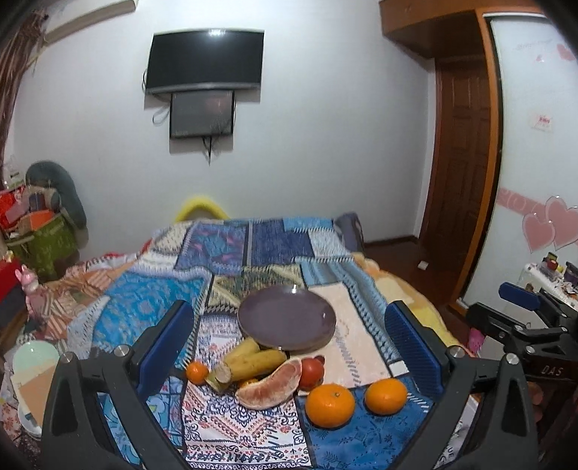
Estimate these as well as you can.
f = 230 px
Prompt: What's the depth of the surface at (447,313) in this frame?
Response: 1.221 m

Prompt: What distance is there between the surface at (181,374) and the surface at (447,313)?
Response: 1.587 m

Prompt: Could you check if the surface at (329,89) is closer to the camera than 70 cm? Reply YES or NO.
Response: NO

